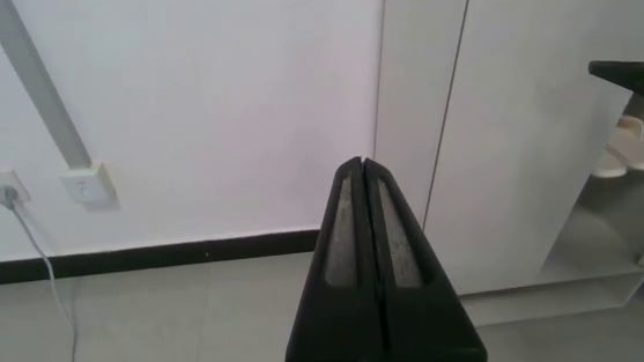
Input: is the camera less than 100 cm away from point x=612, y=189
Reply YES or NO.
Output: YES
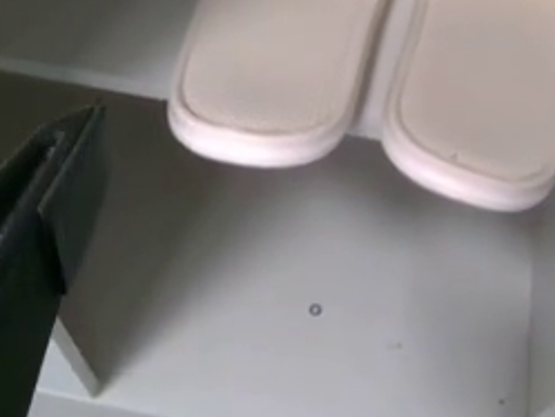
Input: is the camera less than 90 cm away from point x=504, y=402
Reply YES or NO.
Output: YES
